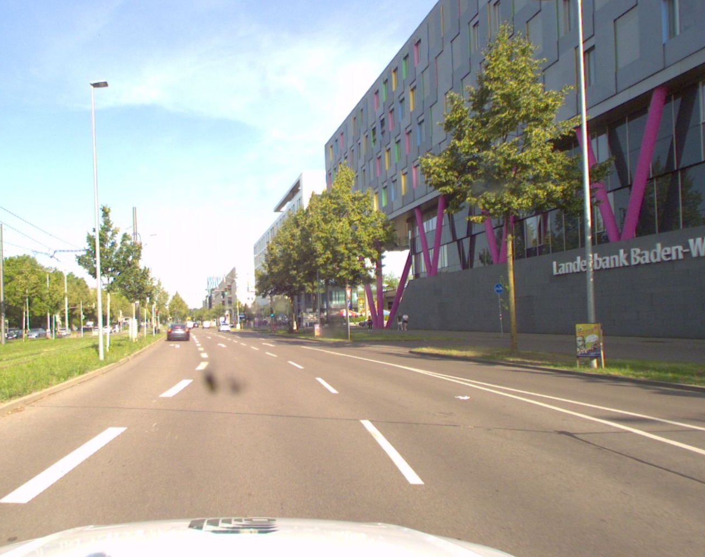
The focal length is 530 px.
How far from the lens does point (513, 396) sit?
34.6 ft

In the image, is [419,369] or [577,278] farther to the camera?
[577,278]

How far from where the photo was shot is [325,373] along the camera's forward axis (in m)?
14.4

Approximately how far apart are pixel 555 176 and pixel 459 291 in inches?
1023

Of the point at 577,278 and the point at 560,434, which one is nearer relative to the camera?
the point at 560,434

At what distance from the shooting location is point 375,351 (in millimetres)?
25262

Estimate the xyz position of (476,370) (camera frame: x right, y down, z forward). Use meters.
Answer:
(3.19, 2.54, 15.77)

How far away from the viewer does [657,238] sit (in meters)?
29.7

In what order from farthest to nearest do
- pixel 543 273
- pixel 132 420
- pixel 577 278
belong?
pixel 543 273 → pixel 577 278 → pixel 132 420

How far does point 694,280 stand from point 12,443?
29065mm

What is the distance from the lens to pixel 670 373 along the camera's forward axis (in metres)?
14.2

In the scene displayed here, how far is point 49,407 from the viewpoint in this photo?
8037 mm

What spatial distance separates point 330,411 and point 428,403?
1842 mm

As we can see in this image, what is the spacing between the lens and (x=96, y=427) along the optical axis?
6.64 m

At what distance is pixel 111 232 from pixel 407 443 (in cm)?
2013

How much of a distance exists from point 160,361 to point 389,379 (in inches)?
355

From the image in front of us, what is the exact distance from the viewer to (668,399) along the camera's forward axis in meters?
10.7

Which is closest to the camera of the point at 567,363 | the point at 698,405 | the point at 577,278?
the point at 698,405

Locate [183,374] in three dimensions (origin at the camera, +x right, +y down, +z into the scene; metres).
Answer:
(-4.52, 2.50, 13.49)

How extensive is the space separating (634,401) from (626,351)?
13.5 m

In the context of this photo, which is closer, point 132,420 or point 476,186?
point 132,420

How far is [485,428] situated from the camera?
7449 mm

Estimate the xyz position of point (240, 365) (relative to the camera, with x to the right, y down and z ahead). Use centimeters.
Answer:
(-364, 274, 1659)
